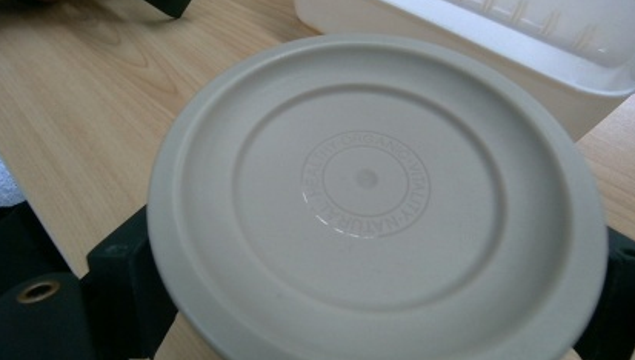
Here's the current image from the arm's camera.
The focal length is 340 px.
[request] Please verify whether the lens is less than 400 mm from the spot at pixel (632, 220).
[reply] Yep.
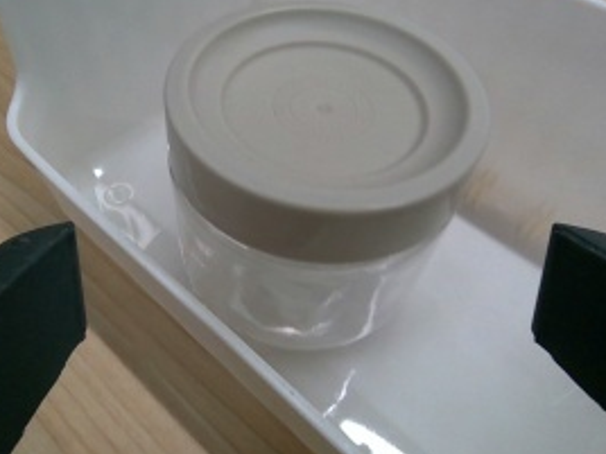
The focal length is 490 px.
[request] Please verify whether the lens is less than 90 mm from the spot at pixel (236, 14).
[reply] Nope.
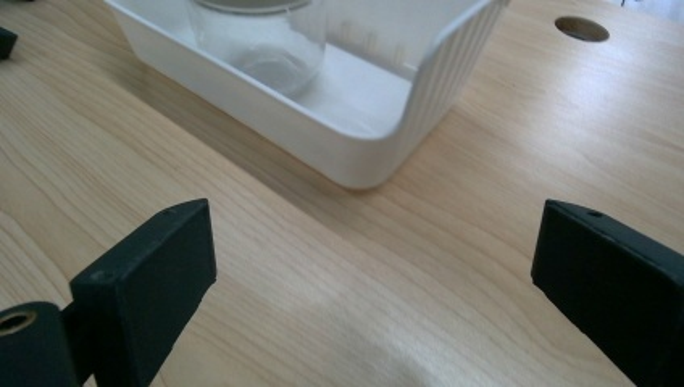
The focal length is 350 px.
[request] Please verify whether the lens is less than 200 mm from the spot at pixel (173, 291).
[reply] Yep.
